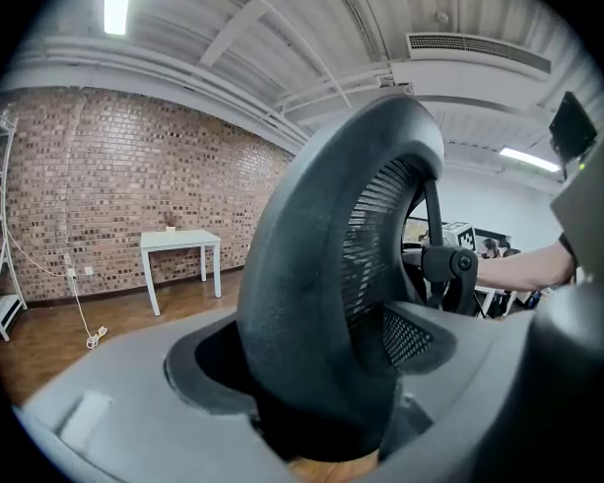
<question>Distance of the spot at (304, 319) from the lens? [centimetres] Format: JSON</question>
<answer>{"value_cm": 7.3}</answer>
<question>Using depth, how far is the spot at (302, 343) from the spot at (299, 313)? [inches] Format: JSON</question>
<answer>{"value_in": 0.8}</answer>
